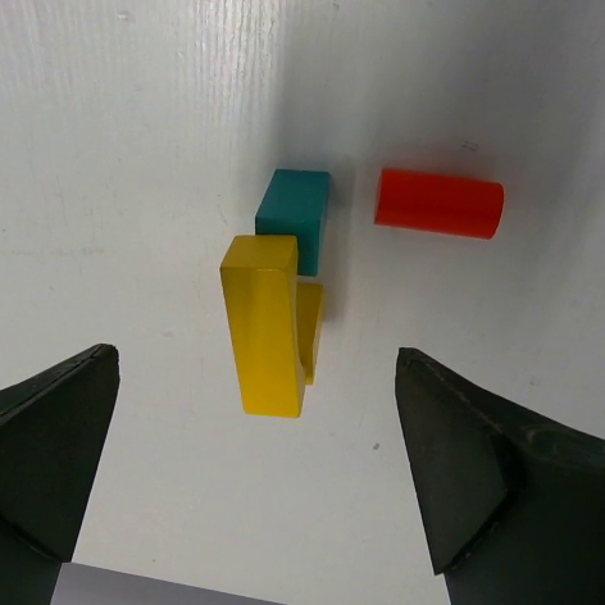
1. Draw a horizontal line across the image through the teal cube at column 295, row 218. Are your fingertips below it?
Yep.
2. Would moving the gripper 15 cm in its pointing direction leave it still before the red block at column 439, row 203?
Nope.
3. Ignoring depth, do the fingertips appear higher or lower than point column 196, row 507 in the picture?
Higher.
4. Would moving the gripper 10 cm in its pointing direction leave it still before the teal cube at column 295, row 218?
Nope.
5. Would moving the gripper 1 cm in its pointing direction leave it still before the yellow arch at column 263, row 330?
Yep.
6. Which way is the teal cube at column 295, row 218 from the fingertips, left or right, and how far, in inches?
Right 0.5 in.
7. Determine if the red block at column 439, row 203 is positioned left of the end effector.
Nope.
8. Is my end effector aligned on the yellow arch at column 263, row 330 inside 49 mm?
Yep.
